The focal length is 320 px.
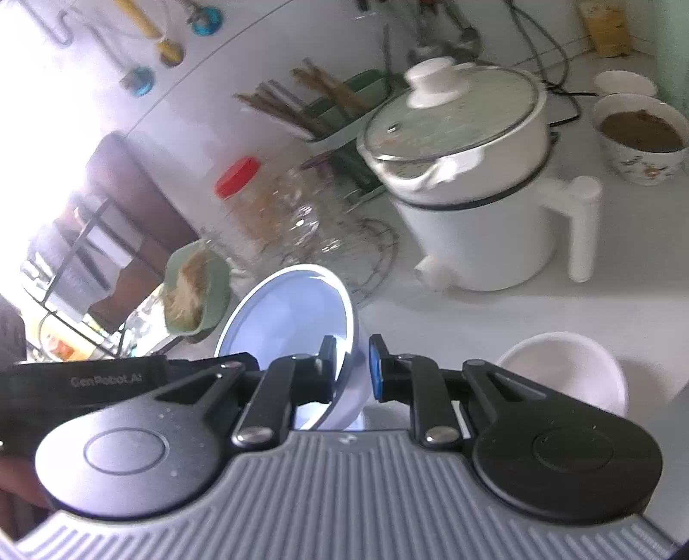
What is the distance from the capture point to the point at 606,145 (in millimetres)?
263

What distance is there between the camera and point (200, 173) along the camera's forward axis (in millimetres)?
537

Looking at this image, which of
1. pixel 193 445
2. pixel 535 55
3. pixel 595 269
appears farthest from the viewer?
pixel 535 55

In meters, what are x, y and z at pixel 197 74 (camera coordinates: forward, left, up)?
(0.428, 0.259, 0.322)

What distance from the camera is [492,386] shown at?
73 millimetres

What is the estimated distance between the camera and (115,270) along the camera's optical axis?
0.465 m

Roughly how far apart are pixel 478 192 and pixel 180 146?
52.0 centimetres

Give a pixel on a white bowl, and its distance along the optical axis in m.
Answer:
[564, 370], 0.219 m

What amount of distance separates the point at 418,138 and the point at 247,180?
347 mm

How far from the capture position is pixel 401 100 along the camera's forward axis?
0.272 meters

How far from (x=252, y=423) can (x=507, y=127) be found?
221 millimetres

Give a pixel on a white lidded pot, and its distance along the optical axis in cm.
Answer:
[465, 185], 21.3 cm

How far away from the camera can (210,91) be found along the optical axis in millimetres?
452

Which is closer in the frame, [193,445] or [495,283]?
[193,445]

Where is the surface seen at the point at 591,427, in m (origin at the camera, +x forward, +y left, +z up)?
(0.047, -0.053, -0.036)

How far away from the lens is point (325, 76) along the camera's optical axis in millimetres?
382

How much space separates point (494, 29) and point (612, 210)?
0.431 m

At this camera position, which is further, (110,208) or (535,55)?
(535,55)

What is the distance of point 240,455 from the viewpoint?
48mm
